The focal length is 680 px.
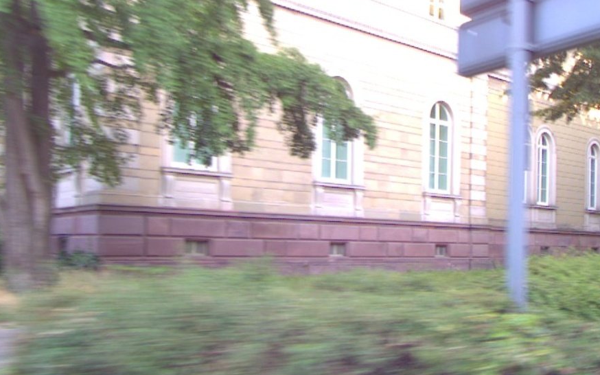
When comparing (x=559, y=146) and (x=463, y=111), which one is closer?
(x=463, y=111)

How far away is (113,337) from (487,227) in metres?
24.2

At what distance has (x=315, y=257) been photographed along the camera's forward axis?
21.0m

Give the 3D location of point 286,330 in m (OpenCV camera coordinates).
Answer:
(-0.08, 0.80, 3.95)

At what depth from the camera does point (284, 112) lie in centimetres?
1370

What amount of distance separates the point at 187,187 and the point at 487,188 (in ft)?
45.6

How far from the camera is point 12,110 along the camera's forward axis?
11.1 m

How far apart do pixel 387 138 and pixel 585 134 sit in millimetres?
14424

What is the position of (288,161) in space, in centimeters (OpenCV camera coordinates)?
(-31, -75, 2078)

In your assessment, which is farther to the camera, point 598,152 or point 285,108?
point 598,152

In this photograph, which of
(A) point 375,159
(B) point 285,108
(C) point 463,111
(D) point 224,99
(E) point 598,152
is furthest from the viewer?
(E) point 598,152

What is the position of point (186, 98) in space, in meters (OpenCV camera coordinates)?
(-2.12, -1.59, 13.20)

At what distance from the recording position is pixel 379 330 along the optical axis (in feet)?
13.5

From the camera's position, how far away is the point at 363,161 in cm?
2276

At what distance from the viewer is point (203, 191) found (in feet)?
62.2

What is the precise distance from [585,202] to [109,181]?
2416 cm

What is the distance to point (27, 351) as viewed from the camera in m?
3.99

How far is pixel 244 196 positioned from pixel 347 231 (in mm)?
3953

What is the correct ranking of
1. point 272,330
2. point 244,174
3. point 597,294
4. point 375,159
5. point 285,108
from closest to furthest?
point 272,330
point 597,294
point 285,108
point 244,174
point 375,159

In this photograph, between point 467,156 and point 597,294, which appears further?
point 467,156

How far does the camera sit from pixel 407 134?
24.1 m

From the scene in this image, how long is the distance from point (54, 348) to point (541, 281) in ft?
23.3

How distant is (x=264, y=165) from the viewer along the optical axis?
20.3 meters
